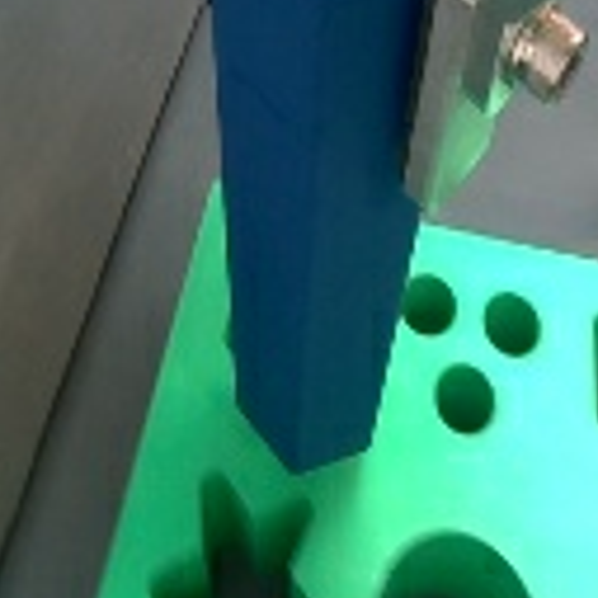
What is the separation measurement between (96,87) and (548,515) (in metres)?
0.252

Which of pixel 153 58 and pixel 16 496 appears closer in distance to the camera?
pixel 16 496

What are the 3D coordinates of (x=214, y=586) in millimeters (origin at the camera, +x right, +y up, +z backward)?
(-32, -80, -284)

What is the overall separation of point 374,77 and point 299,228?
33 mm

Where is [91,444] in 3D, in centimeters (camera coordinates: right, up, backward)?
(-8.8, -4.6, -31.6)

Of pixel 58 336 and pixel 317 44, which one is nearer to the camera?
pixel 317 44

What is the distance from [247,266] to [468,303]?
0.131 meters

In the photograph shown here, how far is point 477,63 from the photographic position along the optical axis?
11.4 cm

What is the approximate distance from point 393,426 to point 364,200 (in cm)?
12.8

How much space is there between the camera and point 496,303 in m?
0.293

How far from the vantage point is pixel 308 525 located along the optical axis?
0.264 meters

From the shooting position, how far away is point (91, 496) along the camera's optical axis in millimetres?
307

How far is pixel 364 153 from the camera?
0.138 m

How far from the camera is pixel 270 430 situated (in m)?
0.234

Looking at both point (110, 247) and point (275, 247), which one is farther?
point (110, 247)

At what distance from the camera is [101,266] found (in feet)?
1.136

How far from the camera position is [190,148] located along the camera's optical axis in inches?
15.22

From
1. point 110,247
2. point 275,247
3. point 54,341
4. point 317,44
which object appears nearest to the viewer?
point 317,44

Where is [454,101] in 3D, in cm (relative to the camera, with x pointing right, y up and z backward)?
(2.6, 2.5, -12.0)

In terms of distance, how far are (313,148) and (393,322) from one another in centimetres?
7.1

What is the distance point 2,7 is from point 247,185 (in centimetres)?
22.3

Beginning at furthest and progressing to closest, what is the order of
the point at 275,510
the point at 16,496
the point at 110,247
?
the point at 110,247 > the point at 16,496 > the point at 275,510

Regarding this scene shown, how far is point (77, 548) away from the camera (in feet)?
0.976
